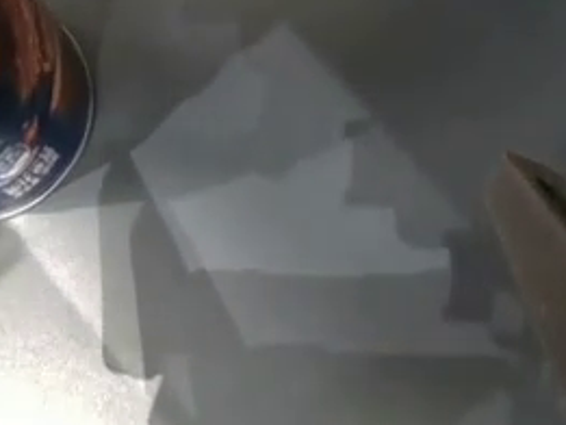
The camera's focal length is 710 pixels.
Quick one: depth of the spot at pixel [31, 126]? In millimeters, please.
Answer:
It's 165 mm away.
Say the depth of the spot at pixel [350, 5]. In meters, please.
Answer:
0.229 m from the camera.
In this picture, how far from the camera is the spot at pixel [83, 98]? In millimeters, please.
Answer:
Maybe 205 mm.
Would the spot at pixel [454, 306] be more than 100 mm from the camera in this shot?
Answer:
Yep
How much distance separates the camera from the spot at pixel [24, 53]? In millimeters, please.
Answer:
Around 153 mm.
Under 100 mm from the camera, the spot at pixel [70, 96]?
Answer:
Nope
